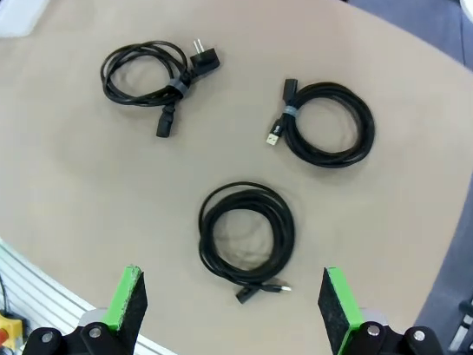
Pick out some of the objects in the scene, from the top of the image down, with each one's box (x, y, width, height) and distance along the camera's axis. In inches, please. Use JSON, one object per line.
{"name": "coiled black cable", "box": [101, 40, 119, 98], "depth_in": 16.9}
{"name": "coiled black cable", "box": [266, 79, 109, 89], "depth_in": 15.5}
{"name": "coiled black cable", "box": [199, 181, 96, 123], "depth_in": 15.7}

